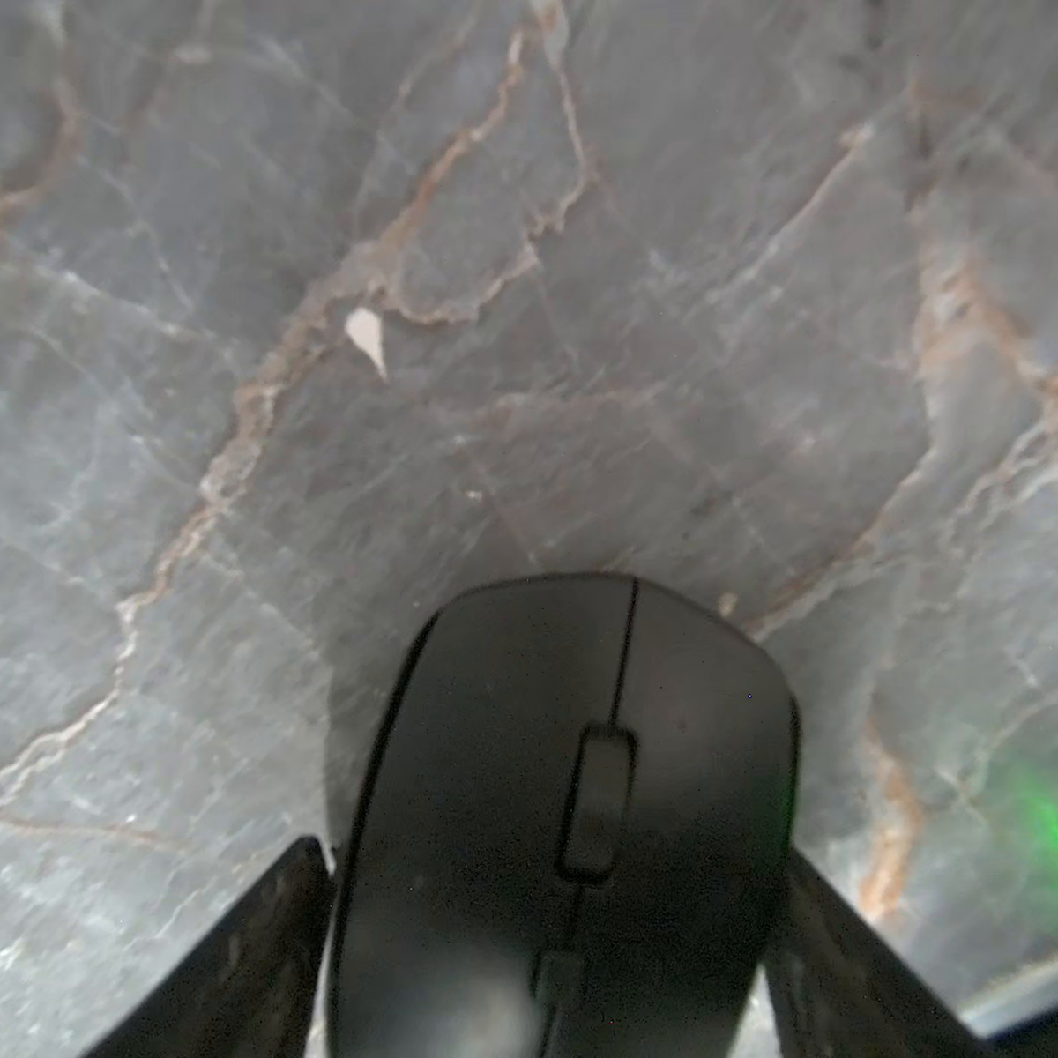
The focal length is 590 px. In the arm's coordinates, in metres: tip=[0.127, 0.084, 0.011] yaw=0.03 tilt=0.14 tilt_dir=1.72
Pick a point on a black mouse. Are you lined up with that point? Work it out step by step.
Black mouse: pixel (562, 778)
Going straight down, the gripper lands at: (556, 867)
Gap right in the picture ≈ 0.001 m
Gap up in the picture ≈ 0.028 m
Picture right, in the arm's axes = (cos(yaw), sin(yaw)) = (cos(0.03), sin(0.03)) = (1.000, 0.030)
Picture up, in the arm's axes = (-sin(yaw), cos(yaw)) = (-0.030, 1.000)
Move = gap right × picture right + gap up × picture up = 0.001 × (1.000, 0.030) + 0.028 × (-0.030, 1.000) = (0.000, 0.028) m
New position = tip + move = (0.127, 0.084) + (0.000, 0.028) = (0.127, 0.112) m
Distance to move = √(0.000² + 0.028²) = 0.028 m
Lined up (within 0.02 m)? 0.028 ≥ 0.02, so no
